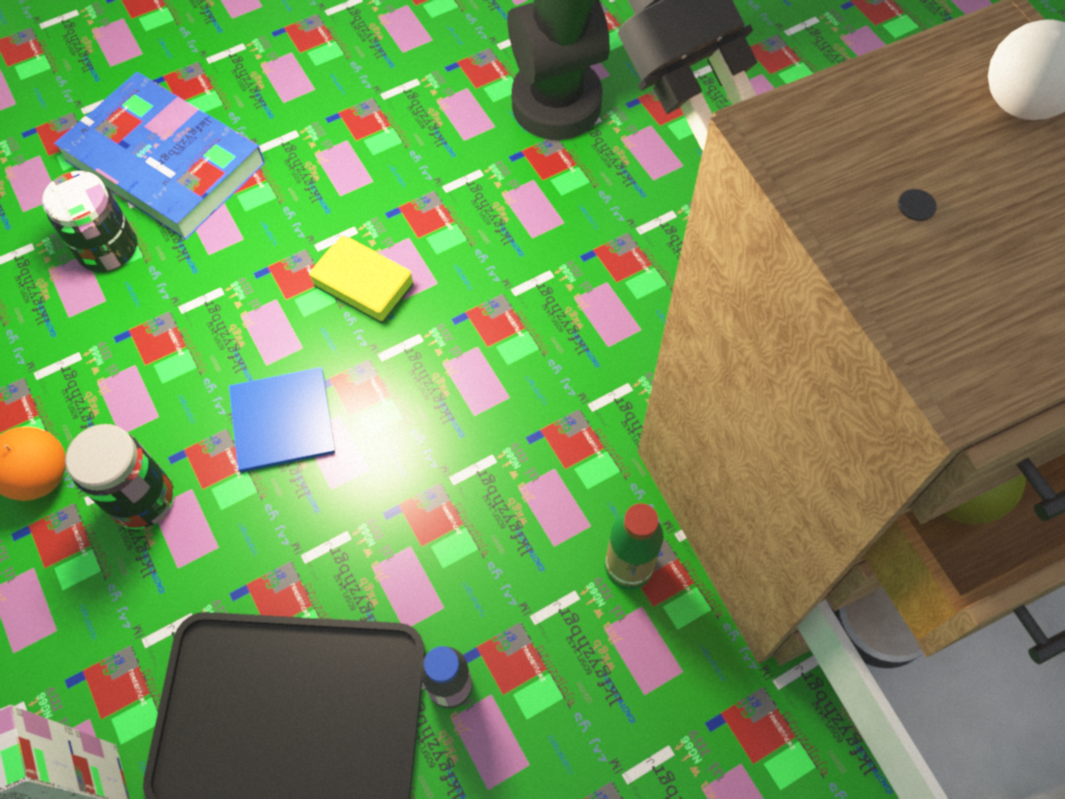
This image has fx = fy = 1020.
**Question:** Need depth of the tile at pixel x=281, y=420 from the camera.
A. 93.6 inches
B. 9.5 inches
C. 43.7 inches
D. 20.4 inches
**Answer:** C

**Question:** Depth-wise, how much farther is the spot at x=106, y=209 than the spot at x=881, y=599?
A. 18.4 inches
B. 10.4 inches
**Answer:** B

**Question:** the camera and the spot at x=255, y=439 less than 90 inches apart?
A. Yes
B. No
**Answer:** A

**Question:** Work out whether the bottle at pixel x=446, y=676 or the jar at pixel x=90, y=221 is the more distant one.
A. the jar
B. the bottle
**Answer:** A

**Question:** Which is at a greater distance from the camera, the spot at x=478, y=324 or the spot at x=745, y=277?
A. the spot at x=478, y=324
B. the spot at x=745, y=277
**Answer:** A

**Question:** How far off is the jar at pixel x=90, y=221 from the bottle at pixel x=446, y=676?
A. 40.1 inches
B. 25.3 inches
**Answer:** B

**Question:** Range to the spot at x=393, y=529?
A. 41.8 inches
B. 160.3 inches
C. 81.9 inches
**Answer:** A

